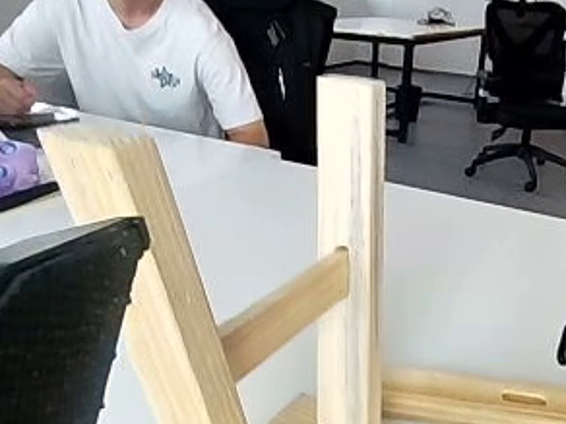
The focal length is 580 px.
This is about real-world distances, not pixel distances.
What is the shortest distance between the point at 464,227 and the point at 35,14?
40.18 inches

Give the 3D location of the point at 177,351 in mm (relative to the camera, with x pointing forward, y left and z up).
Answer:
(229, 39, -53)

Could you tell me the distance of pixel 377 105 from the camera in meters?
0.313

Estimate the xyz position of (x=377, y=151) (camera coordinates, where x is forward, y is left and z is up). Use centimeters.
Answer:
(31.9, -5.2, 3.3)

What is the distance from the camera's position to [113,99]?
4.205 ft

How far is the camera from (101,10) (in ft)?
4.068

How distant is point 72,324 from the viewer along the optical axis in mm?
78

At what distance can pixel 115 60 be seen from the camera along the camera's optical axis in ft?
4.109

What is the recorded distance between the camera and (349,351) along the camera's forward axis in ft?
1.103

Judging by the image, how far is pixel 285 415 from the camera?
37.8cm

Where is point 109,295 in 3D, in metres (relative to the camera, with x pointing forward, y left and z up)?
(0.087, 0.024, -0.012)

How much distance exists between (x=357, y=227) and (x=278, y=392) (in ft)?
0.562

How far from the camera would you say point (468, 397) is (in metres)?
0.403

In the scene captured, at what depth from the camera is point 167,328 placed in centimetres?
22.6
